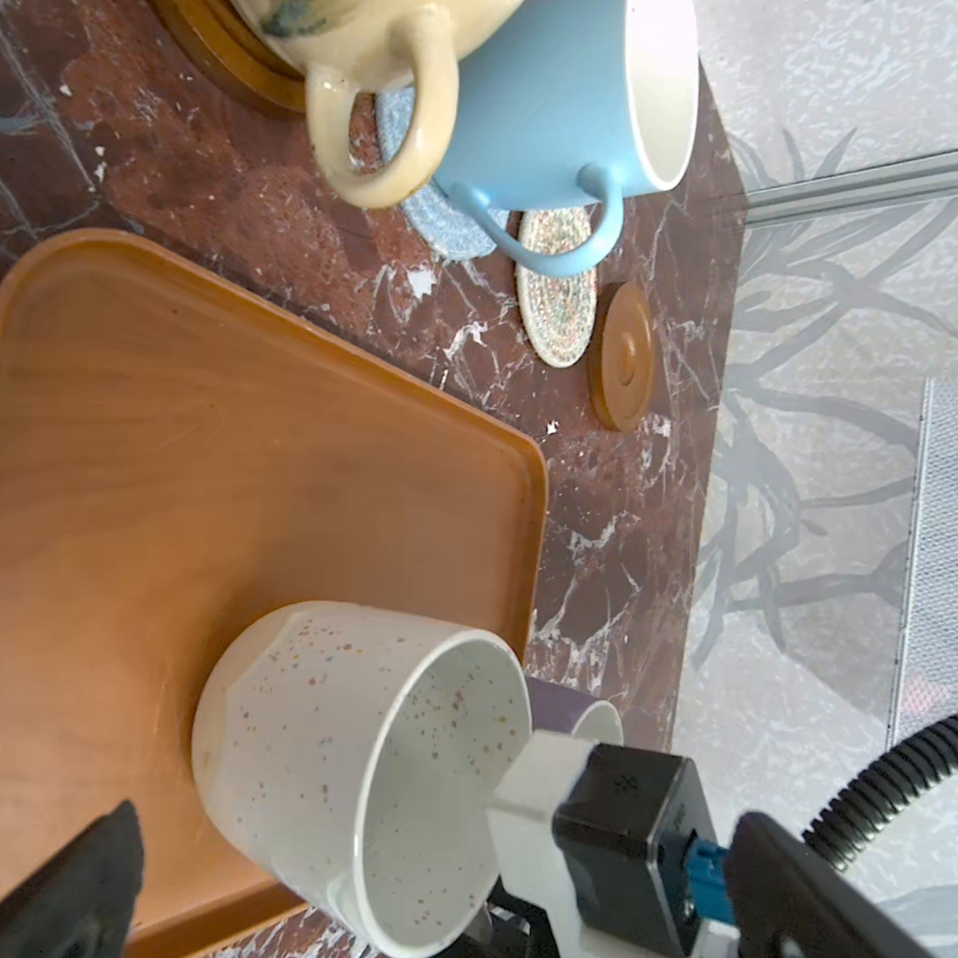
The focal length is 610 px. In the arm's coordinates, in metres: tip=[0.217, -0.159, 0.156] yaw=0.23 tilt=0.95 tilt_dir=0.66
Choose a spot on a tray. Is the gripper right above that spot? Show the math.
Tray: pixel (151, 448)
Where the gripper would land: (45, 644)
Offset right in the picture: about 0.035 m
Offset up in the picture: about 0.053 m
Picture right, in the arm's axes = (cos(yaw), sin(yaw)) = (cos(0.23), sin(0.23)) = (0.974, 0.228)
Picture up, in the arm's axes = (-sin(yaw), cos(yaw)) = (-0.228, 0.974)
Move = offset right * picture right + offset up * picture up = 0.035 * (0.974, 0.228) + 0.053 * (-0.228, 0.974) = (0.022, 0.060) m
New position = tip + move = (0.217, -0.159) + (0.022, 0.060) = (0.239, -0.099) m
Length of the move = sqrt(0.022^2 + 0.060^2) = 0.064 m
Lined up (within 0.02 m)? 0.064 >= 0.02, so no
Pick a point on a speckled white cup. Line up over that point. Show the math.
Speckled white cup: pixel (319, 759)
Where the gripper would land: (45, 644)
Offset right in the picture: about 0.040 m
Offset up in the picture: about -0.027 m
Picture right, in the arm's axes = (cos(yaw), sin(yaw)) = (cos(0.23), sin(0.23)) = (0.974, 0.228)
Picture up, in the arm's axes = (-sin(yaw), cos(yaw)) = (-0.228, 0.974)
Move = offset right * picture right + offset up * picture up = 0.040 * (0.974, 0.228) + (-0.027) * (-0.228, 0.974) = (0.045, -0.017) m
New position = tip + move = (0.217, -0.159) + (0.045, -0.017) = (0.262, -0.176) m
Length of the move = sqrt(0.045^2 + (-0.017)^2) = 0.048 m
Already lined up (within 0.02 m)? 0.048 >= 0.02, so no
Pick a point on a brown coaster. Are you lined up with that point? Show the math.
Brown coaster: pixel (223, 56)
Where the gripper would land: (45, 644)
Offset right in the picture: about 0.061 m
Offset up in the picture: about 0.174 m
Picture right, in the arm's axes = (cos(yaw), sin(yaw)) = (cos(0.23), sin(0.23)) = (0.974, 0.228)
Picture up, in the arm's axes = (-sin(yaw), cos(yaw)) = (-0.228, 0.974)
Move = offset right * picture right + offset up * picture up = 0.061 * (0.974, 0.228) + 0.174 * (-0.228, 0.974) = (0.020, 0.183) m
New position = tip + move = (0.217, -0.159) + (0.020, 0.183) = (0.237, 0.024) m
Length of the move = sqrt(0.020^2 + 0.183^2) = 0.184 m
Lined up (within 0.02 m)? 0.184 >= 0.02, so no
